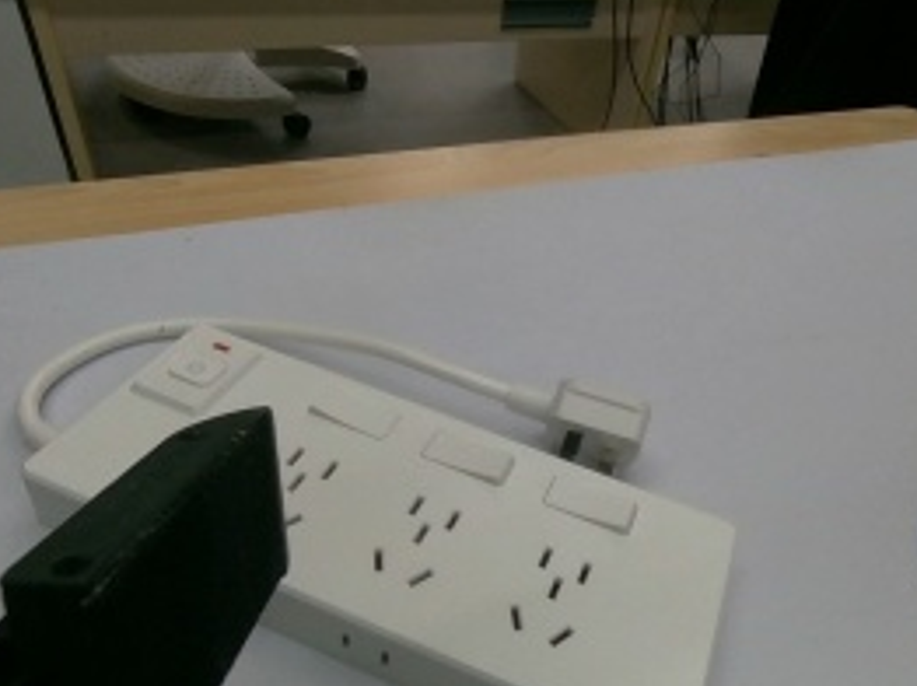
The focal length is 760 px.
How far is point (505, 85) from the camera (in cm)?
215.7
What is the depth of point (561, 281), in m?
0.390
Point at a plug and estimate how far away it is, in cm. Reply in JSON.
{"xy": [593, 418], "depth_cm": 27.4}
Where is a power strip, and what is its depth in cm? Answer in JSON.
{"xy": [505, 579], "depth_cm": 22.8}
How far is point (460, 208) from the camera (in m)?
0.430
